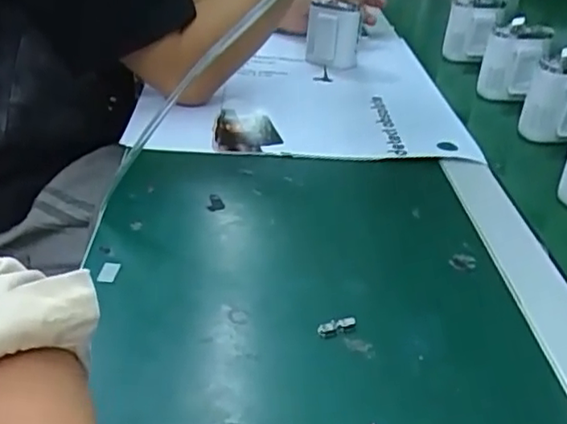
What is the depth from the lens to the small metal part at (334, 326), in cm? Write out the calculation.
Edge pixels: (317, 332), (356, 320)
Physical span across the line of sight ≈ 2.6 cm
Apparent span = sqrt((356 - 317)^2 + (332 - 320)^2) = 41 px
Focal length ≈ 640 px
Depth = focal length * physical span / apparent span = 640 * 2.6 / 41 = 40.6 cm
